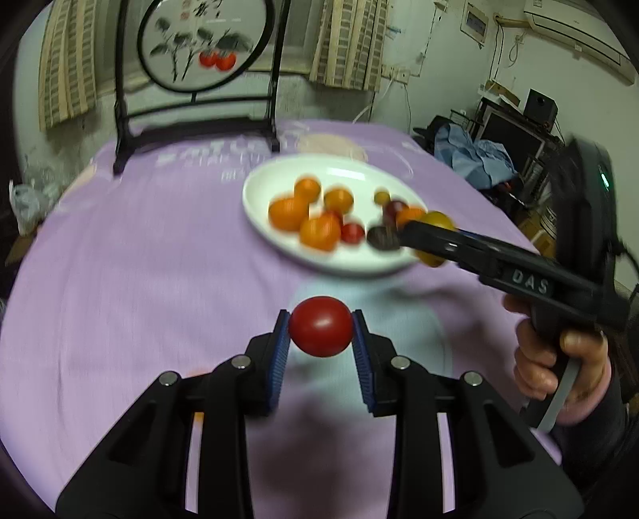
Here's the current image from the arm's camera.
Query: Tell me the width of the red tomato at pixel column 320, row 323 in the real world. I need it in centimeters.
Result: roughly 2.9 centimeters
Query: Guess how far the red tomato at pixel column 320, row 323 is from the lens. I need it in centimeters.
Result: Estimated at 10.4 centimeters.
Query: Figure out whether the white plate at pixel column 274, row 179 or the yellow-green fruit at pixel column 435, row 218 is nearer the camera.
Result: The yellow-green fruit is closer.
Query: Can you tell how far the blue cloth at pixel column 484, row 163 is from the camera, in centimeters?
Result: Estimated at 92.9 centimeters.
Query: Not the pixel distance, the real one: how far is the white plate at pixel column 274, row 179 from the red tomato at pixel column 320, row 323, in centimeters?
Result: That's roughly 28.5 centimeters.
